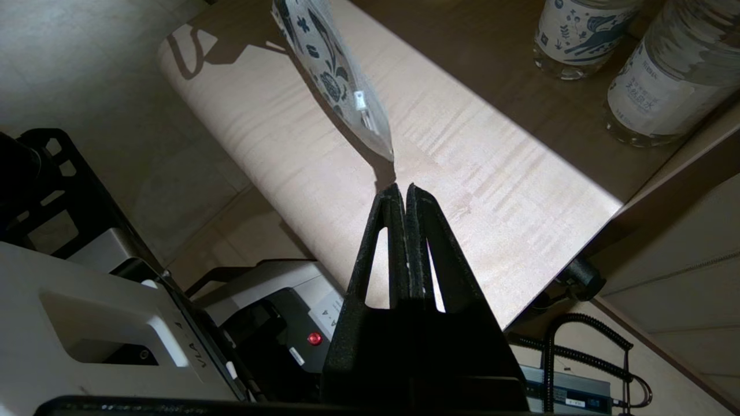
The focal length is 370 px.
Could you check which is nearer to the camera, pixel x=644, y=327 or pixel x=181, y=252?

pixel x=644, y=327

Could you check which is nearer to the camera, pixel x=202, y=210 or pixel x=696, y=217?

pixel x=696, y=217

Could you check which is nearer to the camera, pixel x=27, y=275 or pixel x=646, y=294?

pixel x=27, y=275

Estimate how far from the lens pixel x=256, y=127 is. Answer in centimeters.

36.6 centimeters from the camera.

So how far is pixel x=256, y=127 from pixel x=27, y=275, in centimeters?

The distance is about 20.9 centimeters.

How far is it from pixel x=644, y=327 over to pixel x=646, y=294, in centimeters?

It's about 16.7 centimeters.

Measure the straight-line distance from pixel x=202, y=210 to pixel x=696, y=217. Answer in centimeters.

roughly 125.2 centimeters

